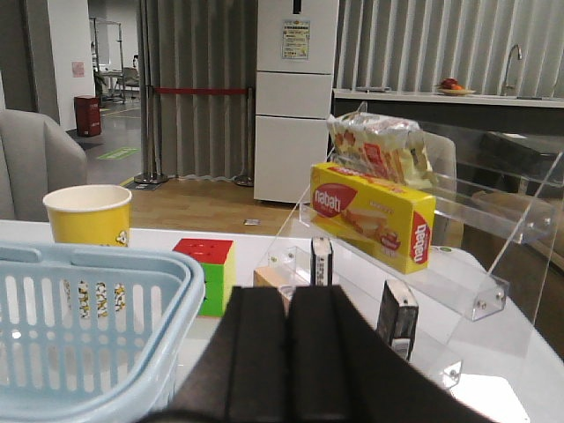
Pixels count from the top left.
Question: how far away is pixel (303,374) from the camera in this shot
In metres, please. Number only.
Answer: 0.079

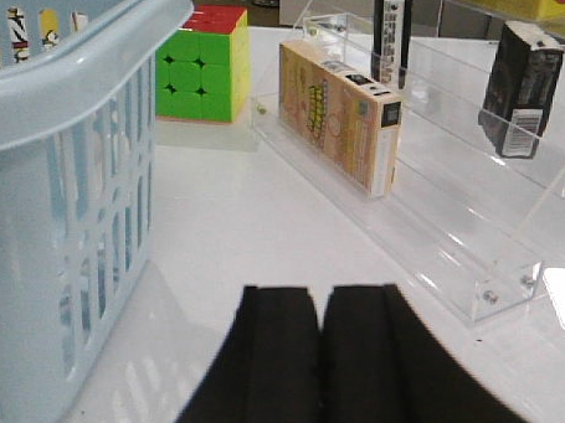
Question: how far away is pixel (211,15) from the camera in this shot
In metres, please. Number only.
Answer: 0.591

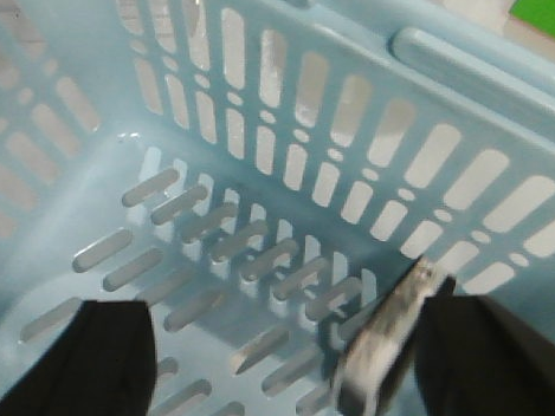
Question: how far away is pixel (521,281) from the camera in this shot
In metres, please. Number only.
Answer: 0.271

